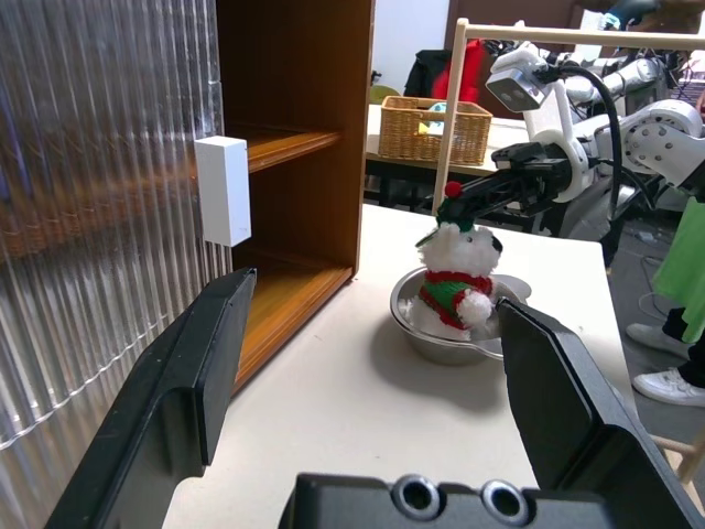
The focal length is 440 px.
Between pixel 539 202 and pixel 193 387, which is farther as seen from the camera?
pixel 539 202

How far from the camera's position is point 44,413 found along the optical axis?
6.89 inches

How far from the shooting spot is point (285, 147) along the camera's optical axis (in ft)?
1.06

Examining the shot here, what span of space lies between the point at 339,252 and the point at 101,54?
34.3cm

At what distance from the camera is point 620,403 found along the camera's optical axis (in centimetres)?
7.1

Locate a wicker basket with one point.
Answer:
[434,127]

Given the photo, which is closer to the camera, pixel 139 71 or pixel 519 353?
pixel 519 353

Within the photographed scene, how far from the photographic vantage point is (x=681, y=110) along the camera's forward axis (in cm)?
34.5

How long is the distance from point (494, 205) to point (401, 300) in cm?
11.9

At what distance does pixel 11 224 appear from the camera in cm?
14.6

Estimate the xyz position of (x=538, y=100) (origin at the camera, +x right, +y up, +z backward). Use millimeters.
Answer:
(146, 129, -338)

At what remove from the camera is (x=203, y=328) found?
0.08 metres

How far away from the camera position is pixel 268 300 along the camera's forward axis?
0.42 m

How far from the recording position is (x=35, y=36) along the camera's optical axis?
13.8 cm

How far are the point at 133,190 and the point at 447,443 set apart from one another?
0.26 metres

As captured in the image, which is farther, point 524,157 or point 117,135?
point 524,157

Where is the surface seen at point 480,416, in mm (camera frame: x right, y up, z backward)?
(99, -116, -330)

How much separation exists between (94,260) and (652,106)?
0.42m
